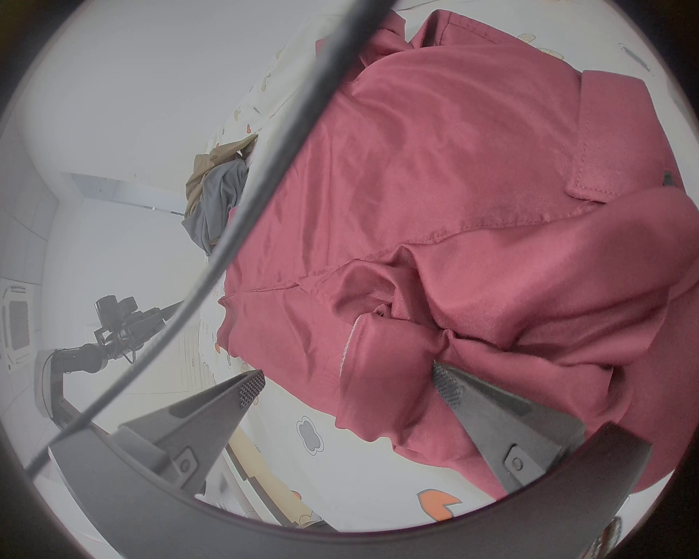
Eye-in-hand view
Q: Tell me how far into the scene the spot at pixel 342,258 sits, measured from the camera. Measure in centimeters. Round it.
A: The spot at pixel 342,258 sits about 15 cm away.
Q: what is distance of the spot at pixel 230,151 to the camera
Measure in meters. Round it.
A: About 0.47 m.
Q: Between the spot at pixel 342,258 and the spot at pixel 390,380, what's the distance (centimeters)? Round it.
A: It comes to 10 cm.
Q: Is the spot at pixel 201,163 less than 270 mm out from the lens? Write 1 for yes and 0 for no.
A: 0
